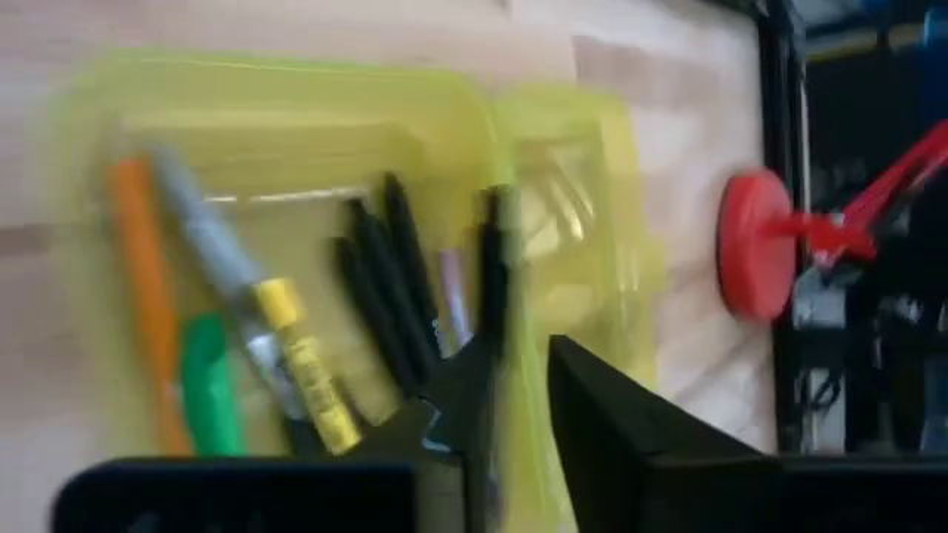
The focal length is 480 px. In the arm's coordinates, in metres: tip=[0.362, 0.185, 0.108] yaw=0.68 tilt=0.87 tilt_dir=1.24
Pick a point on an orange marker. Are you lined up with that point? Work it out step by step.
Orange marker: at (141, 289)
Going straight down, the gripper lands at: (324, 336)
Gap right in the image ≈ -0.057 m
Gap up in the image ≈ 0.015 m
Image right, in the arm's axes = (cos(yaw), sin(yaw)) = (cos(0.68), sin(0.68)) = (0.778, 0.629)
Image up, in the arm's axes = (-sin(yaw), cos(yaw)) = (-0.629, 0.778)
Move = gap right × image right + gap up × image up = -0.057 × (0.778, 0.629) + 0.015 × (-0.629, 0.778) = (-0.054, -0.024) m
New position = tip + move = (0.362, 0.185) + (-0.054, -0.024) = (0.308, 0.161) m
Distance to move = √((-0.054)² + (-0.024)²) = 0.059 m
Lined up (within 0.02 m)? 0.059 ≥ 0.02, so no
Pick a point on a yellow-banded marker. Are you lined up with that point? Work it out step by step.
Yellow-banded marker: at (296, 356)
Going straight down, the gripper lands at: (324, 336)
Gap right in the image ≈ -0.017 m
Gap up in the image ≈ -0.005 m
Image right, in the arm's axes = (cos(yaw), sin(yaw)) = (cos(0.68), sin(0.68)) = (0.778, 0.629)
Image up, in the arm's axes = (-sin(yaw), cos(yaw)) = (-0.629, 0.778)
Move = gap right × image right + gap up × image up = -0.017 × (0.778, 0.629) + (-0.005) × (-0.629, 0.778) = (-0.010, -0.015) m
New position = tip + move = (0.362, 0.185) + (-0.010, -0.015) = (0.352, 0.170) m
Distance to move = √((-0.010)² + (-0.015)²) = 0.018 m
Lined up (within 0.02 m)? 0.018 < 0.02, so yes
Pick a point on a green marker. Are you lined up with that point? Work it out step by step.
Green marker: at (208, 393)
Going straight down, the gripper lands at: (324, 336)
Gap right in the image ≈ -0.040 m
Gap up in the image ≈ -0.016 m
Image right, in the arm's axes = (cos(yaw), sin(yaw)) = (cos(0.68), sin(0.68)) = (0.778, 0.629)
Image up, in the arm's axes = (-sin(yaw), cos(yaw)) = (-0.629, 0.778)
Move = gap right × image right + gap up × image up = -0.040 × (0.778, 0.629) + (-0.016) × (-0.629, 0.778) = (-0.021, -0.038) m
New position = tip + move = (0.362, 0.185) + (-0.021, -0.038) = (0.341, 0.147) m
Distance to move = √((-0.021)² + (-0.038)²) = 0.043 m
Lined up (within 0.02 m)? 0.043 ≥ 0.02, so no
